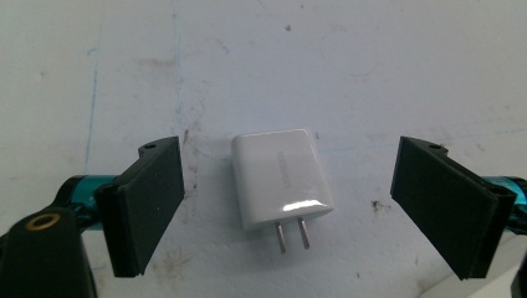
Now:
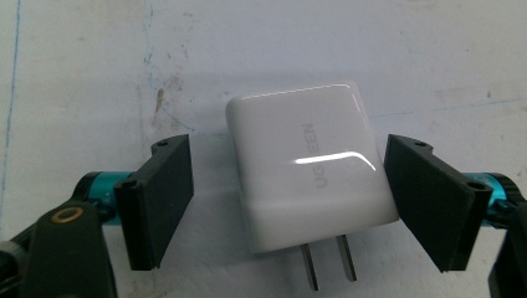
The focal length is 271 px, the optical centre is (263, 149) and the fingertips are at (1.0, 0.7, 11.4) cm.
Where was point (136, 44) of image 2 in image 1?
[170, 100]
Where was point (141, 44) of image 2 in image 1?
[174, 100]
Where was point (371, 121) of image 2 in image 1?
[322, 152]
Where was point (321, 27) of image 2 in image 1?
[292, 92]
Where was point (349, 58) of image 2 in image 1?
[311, 112]
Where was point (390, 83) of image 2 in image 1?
[338, 129]
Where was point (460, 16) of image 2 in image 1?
[385, 86]
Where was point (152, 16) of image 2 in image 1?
[181, 82]
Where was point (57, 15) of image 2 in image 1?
[120, 80]
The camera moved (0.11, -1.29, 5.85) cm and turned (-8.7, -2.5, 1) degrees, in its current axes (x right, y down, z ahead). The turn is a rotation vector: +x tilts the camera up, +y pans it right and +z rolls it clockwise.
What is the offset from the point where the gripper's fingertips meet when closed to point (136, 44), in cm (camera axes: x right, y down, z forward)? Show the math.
Match in image 1: (170, 100)
Lens distortion: small
With the camera's turn undone = (170, 100) rotated by (8.7, 2.5, -1) degrees = (178, 59)
Disparity in x = 178 − 136 = 42 px
Pixels from centre = 178 − 263 = -85 px
Depth = (focal length × move right − pixels from centre × move ahead) / disparity = (271 × 0.11 − (-85) × 5.85) / 42 = (29.81 − (-497.25)) / 42 = 527.06 / 42 = 12.5 cm
Right of the camera ≈ -6.0 cm
Down from the camera ≈ -4.9 cm
From the fingertips = (right, down, depth) − fingertips = (-6.0, -4.9, 12.5) − (1.0, 0.7, 11.4) = (-7.0, -5.6, 1.1) cm
Between the fingers? no
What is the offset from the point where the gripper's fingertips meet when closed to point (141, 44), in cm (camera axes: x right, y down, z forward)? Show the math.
Match in image 1: (174, 100)
Lens distortion: small
With the camera's turn undone = (174, 100) rotated by (8.7, 2.5, -1) degrees = (182, 58)
Disparity in x = 182 − 141 = 41 px
Pixels from centre = 182 − 263 = -81 px
Depth = (focal length × move right − pixels from centre × move ahead) / disparity = (271 × 0.11 − (-81) × 5.85) / 41 = (29.81 − (-473.85)) / 41 = 503.66 / 41 = 12.3 cm
Right of the camera = (x − centre x) × depth / focal length = (141 − 263) × 12.3 / 271 = -5.5 cm
Down from the camera = (y − centre y) × depth / focal length = (44 − 149) × 12.3 / 271 = -4.8 cm
From the fingertips = (right, down, depth) − fingertips = (-5.5, -4.8, 12.3) − (1.0, 0.7, 11.4) = (-6.5, -5.5, 0.9) cm
Between the fingers? no
